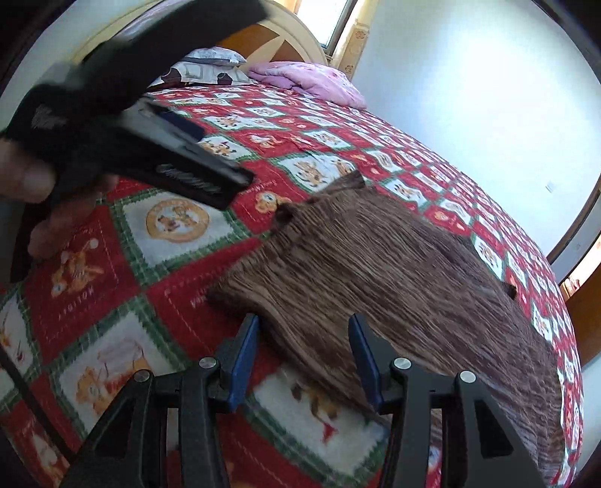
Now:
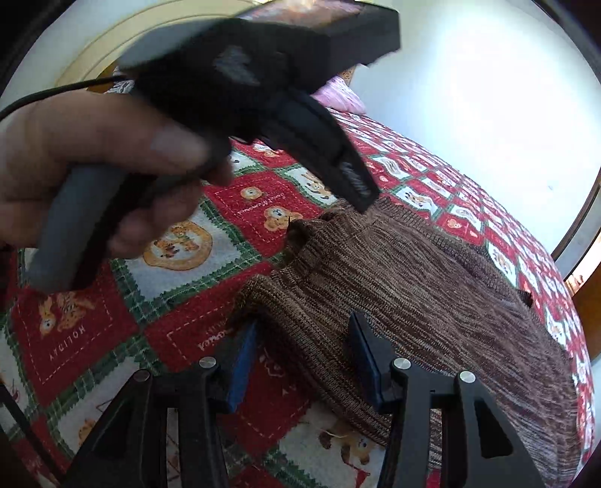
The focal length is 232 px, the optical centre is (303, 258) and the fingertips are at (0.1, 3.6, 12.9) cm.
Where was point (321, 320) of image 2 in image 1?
[298, 288]
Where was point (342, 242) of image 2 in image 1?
[322, 223]
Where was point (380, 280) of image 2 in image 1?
[354, 257]
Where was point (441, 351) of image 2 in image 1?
[410, 323]
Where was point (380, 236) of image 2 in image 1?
[360, 220]
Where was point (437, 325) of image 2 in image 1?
[408, 301]
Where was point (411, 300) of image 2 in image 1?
[384, 277]
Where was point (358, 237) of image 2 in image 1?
[337, 219]
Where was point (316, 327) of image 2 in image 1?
[292, 294]
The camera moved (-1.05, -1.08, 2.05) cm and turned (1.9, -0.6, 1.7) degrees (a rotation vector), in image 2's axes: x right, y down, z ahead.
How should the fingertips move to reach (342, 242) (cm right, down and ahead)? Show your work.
In image 1: (322, 223)
Lens distortion: small
Corrected for the turn = (322, 223) rotated by (-1.9, 0.6, -1.7) degrees = (323, 230)
Shift in x = 323 - 342 = -19 px
Pixels from centre = 323 - 303 = 20 px
Depth = (focal length * move right - pixels from centre * move ahead) / shift = (232 * (-1.05) - 20 * 2.05) / (-19) = (-243.6 - 41) / (-19) = -284.6 / (-19) = 15.0 cm
Right of the camera = (x - centre x) * depth / focal length = (342 - 303) * 15.0 / 232 = 2.5 cm
Down from the camera = (y - centre y) * depth / focal length = (242 - 258) * 15.0 / 232 = -1.0 cm
Offset = (right, down, depth) - fingertips = (2.5, -1.0, 15.0) - (0.1, 3.6, 12.9) = (2.4, -4.6, 2.1) cm
Between the fingers? no
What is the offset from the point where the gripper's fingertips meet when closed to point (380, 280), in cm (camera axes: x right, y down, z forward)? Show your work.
In image 1: (354, 257)
Lens distortion: too large to triangulate
Estimated depth: about 14.7 cm
Right of the camera: about 5.1 cm
Down from the camera: about 1.5 cm
Offset = (right, down, depth) - fingertips = (5.1, 1.5, 14.7) - (0.1, 3.6, 12.9) = (5.0, -2.1, 1.8) cm
Between the fingers? no
